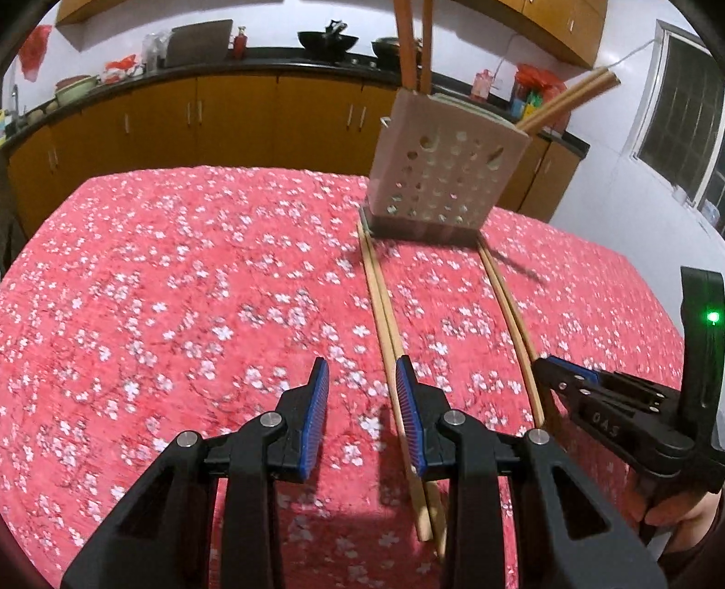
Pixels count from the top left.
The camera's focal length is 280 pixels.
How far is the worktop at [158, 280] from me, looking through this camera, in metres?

0.180 m

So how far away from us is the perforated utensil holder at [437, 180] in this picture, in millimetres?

234 mm

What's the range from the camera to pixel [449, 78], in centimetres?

142.0 cm

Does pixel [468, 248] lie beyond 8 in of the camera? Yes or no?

Yes

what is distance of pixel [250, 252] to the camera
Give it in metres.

0.223 m

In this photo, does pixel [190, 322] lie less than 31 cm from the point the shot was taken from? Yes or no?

Yes

